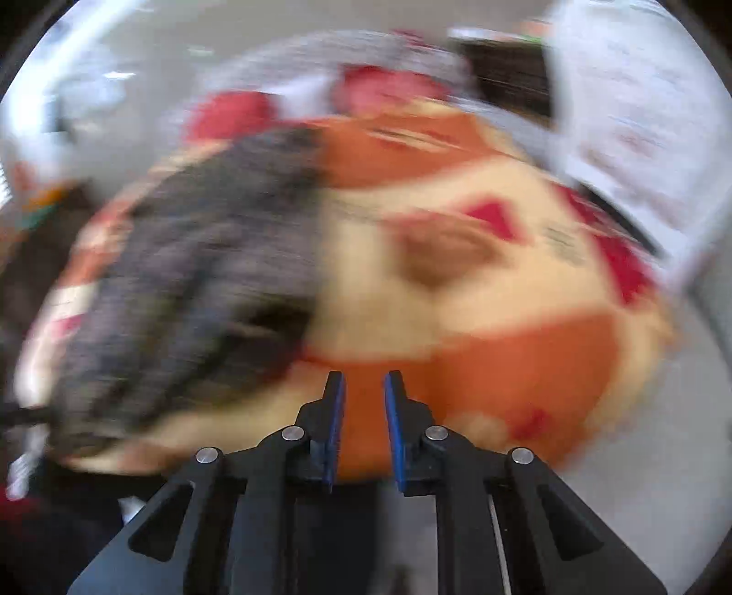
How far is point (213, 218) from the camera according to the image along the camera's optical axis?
0.343 m

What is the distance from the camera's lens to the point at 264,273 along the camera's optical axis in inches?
9.85

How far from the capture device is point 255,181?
367 millimetres

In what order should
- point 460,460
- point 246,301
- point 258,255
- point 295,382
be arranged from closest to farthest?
point 460,460, point 295,382, point 246,301, point 258,255

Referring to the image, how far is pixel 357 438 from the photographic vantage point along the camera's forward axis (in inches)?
6.44

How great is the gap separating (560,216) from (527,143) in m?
0.447

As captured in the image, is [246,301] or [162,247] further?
[162,247]

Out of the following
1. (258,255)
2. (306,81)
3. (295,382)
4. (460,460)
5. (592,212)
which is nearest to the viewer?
(460,460)

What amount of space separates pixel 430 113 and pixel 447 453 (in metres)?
0.641

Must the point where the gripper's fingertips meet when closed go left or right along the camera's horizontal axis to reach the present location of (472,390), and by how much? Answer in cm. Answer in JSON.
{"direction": "right", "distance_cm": 7.8}

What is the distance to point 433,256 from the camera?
279 mm

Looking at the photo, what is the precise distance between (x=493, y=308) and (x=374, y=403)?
134 millimetres

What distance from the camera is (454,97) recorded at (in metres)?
0.789

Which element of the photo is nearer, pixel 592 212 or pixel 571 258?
pixel 571 258

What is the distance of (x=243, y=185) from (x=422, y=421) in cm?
41.8

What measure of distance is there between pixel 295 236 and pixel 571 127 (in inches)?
23.32

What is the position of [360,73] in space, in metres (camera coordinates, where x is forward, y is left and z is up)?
(0.810, 0.023, 0.907)

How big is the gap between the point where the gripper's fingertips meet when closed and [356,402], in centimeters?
5.5

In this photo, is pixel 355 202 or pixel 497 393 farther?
pixel 355 202

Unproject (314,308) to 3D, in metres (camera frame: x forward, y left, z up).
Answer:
(0.221, 0.041, -0.001)

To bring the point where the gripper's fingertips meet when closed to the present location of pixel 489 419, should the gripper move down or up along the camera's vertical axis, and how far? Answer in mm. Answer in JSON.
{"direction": "down", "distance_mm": 44}

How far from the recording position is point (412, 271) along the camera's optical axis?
0.273 m

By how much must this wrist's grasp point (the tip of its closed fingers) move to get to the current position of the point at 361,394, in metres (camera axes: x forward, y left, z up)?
(0.052, 0.004, -0.021)

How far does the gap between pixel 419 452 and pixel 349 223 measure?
27.8 cm

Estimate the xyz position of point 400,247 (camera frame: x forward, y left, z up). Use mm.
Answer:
(290, -35, 63)

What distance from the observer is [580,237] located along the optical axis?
0.241m

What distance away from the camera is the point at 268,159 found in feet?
1.294
